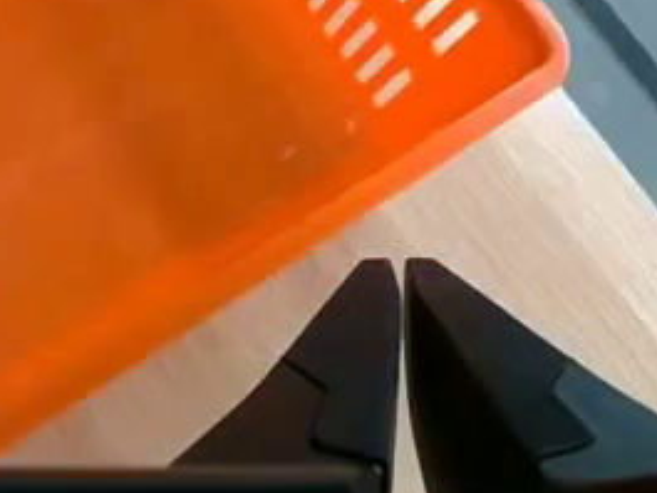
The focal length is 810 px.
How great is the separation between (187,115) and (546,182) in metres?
0.168

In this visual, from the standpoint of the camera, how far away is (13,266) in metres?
0.283

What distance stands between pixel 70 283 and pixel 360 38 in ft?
0.456

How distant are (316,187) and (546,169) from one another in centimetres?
12.8

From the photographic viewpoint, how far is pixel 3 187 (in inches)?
11.29

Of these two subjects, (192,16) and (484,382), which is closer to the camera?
(484,382)

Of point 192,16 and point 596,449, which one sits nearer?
point 596,449

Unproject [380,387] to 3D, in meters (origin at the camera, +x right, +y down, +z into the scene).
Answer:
(0.005, 0.012, 0.072)

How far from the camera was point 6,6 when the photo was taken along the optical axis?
0.297 m

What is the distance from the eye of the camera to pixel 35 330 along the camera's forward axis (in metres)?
0.281

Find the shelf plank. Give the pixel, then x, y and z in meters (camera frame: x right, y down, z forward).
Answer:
[618,296], at (0.132, 0.022, 0.372)

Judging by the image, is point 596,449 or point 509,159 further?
point 509,159

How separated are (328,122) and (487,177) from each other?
0.266ft

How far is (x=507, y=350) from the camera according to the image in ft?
0.260

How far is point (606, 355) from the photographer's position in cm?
36.3

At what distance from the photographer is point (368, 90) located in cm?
31.9

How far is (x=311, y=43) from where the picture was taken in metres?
0.329

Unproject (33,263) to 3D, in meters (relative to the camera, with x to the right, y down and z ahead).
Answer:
(-0.103, 0.006, 0.286)
